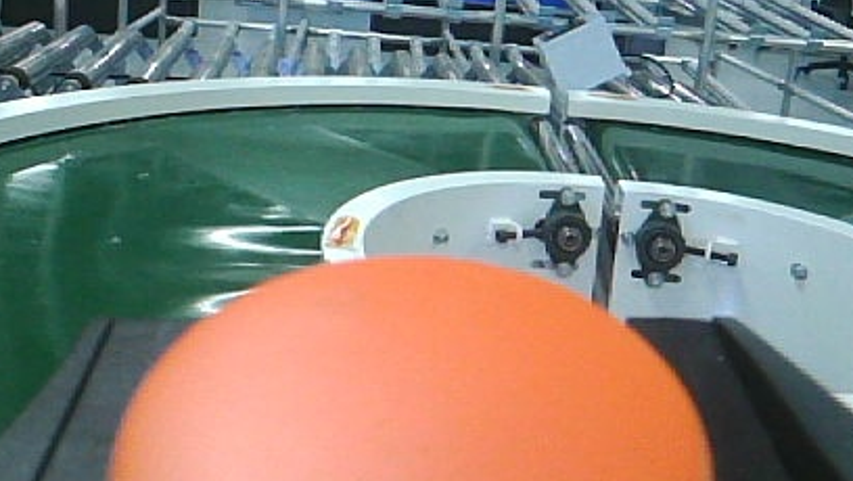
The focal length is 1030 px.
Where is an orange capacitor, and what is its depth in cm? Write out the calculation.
Position in the image: (389, 454)
Edges: (116, 454), (709, 454)
Span in the image = 709 - 116 = 593 px
Real span ≈ 4.7 cm
Distance = focal length · real span / span in the image = 1030 · 4.7 / 593 = 8.2 cm
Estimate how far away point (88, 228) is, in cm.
102.5
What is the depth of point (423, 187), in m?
1.127
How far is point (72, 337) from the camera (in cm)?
78.6
